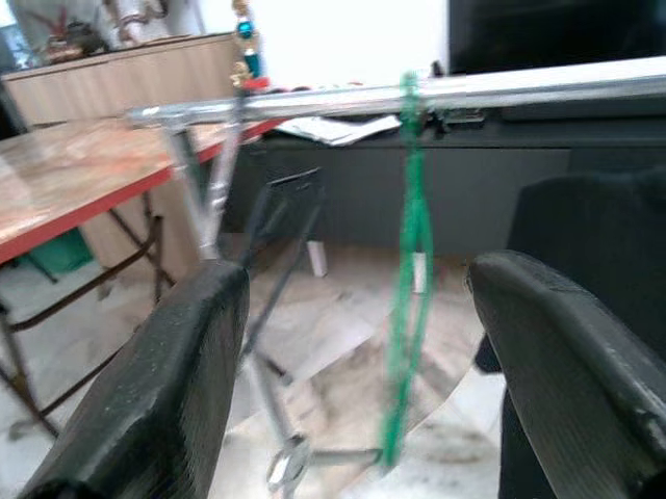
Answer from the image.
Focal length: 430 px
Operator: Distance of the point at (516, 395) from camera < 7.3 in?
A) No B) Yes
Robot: B
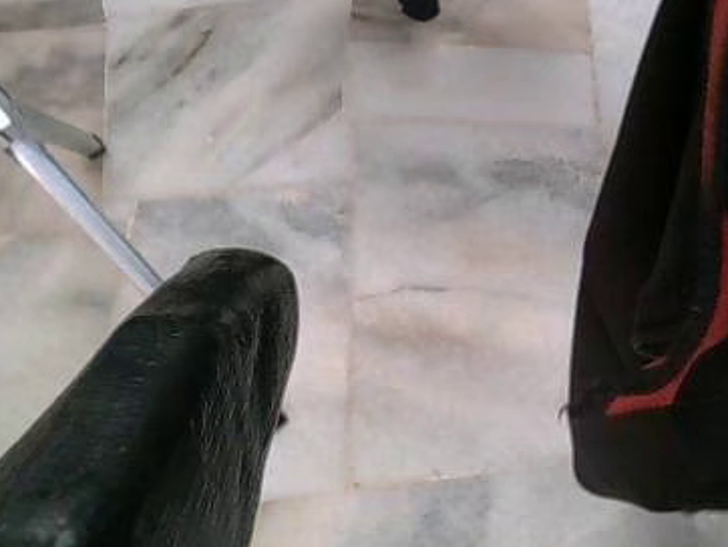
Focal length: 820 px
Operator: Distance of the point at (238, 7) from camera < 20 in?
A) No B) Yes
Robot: A
